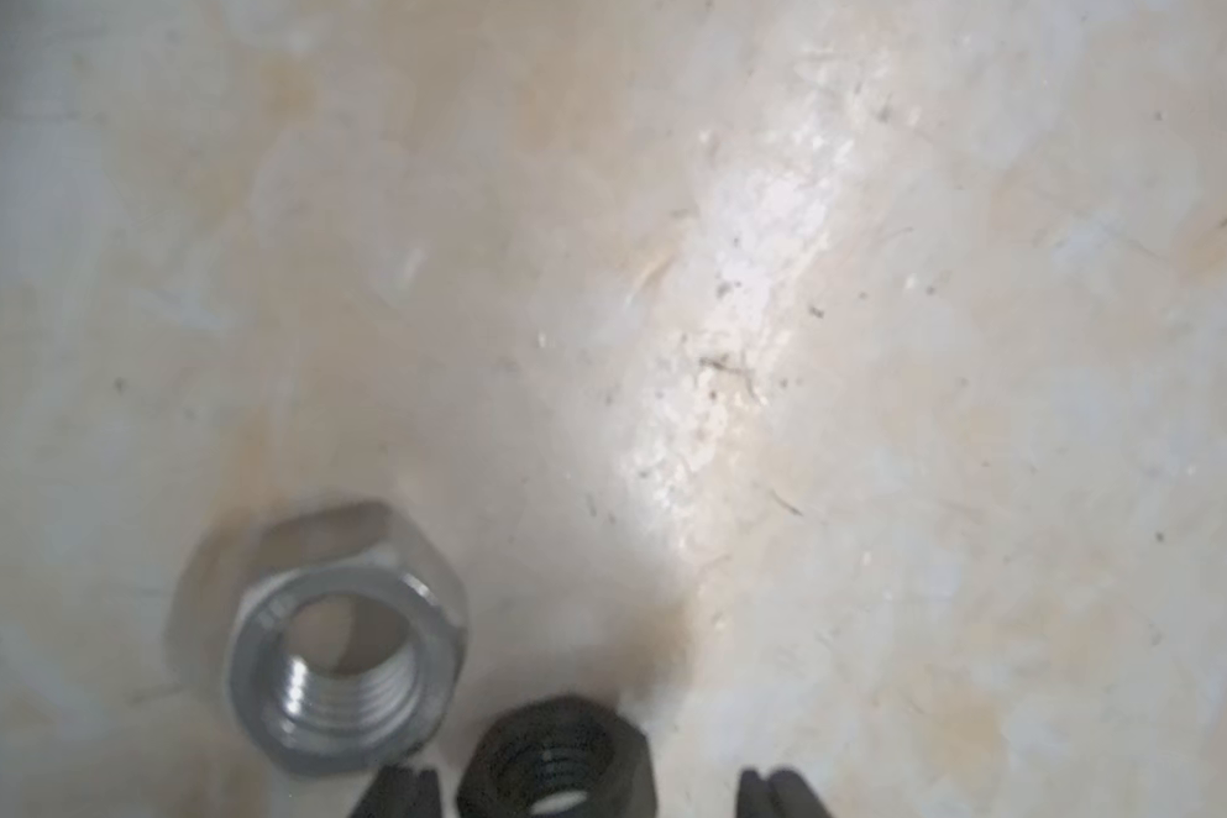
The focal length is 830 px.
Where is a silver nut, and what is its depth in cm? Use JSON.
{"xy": [351, 625], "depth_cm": 8.8}
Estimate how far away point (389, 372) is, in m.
0.089
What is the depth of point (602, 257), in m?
0.092
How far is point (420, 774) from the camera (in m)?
0.092
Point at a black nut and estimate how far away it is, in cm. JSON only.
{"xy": [556, 800], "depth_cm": 9.7}
